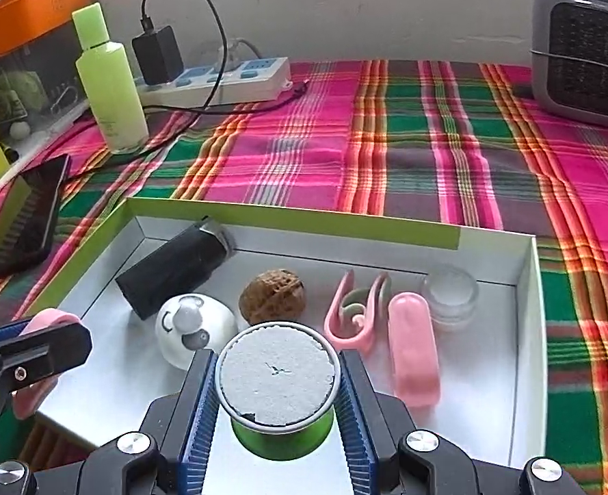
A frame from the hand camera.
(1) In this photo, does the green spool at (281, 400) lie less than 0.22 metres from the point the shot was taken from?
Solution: Yep.
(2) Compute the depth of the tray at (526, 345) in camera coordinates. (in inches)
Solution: About 6.3 inches.
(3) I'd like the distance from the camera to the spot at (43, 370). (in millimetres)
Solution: About 124 millimetres.
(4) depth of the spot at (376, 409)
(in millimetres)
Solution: About 91 millimetres.
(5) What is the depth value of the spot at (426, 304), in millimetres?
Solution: About 174 millimetres.
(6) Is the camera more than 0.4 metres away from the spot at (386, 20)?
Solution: Yep.
